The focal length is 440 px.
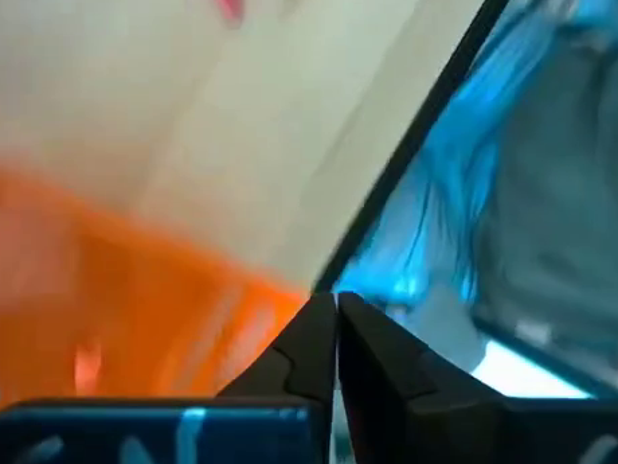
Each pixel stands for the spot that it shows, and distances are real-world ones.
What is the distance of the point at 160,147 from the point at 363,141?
0.128m

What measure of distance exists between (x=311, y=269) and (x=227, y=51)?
0.479ft

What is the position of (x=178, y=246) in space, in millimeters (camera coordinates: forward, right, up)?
(218, -66, -8)

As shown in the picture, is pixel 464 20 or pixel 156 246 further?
pixel 464 20

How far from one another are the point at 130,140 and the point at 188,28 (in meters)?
0.053

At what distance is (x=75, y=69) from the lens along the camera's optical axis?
0.162 meters

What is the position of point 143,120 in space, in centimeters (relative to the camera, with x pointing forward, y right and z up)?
(18.4, -7.1, 4.7)

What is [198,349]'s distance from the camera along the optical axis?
253mm

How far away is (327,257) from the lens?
0.294 meters

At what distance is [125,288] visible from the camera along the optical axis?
20.9 cm

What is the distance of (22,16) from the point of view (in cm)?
14.6

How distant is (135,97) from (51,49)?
0.110 ft

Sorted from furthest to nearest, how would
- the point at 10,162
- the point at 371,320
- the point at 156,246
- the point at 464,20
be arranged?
the point at 464,20 > the point at 156,246 > the point at 10,162 > the point at 371,320

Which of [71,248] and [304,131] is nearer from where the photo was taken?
[71,248]

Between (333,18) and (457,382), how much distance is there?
0.683ft

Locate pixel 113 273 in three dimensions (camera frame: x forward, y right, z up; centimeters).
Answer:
(20.2, -9.2, -2.0)

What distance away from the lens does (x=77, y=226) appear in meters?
0.184

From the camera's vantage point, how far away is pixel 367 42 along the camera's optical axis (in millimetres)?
243

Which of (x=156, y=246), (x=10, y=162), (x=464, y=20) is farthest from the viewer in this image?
(x=464, y=20)

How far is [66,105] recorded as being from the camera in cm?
16.4

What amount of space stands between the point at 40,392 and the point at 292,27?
21.1cm

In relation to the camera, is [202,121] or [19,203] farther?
[202,121]

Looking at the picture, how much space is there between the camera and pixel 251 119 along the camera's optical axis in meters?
0.217
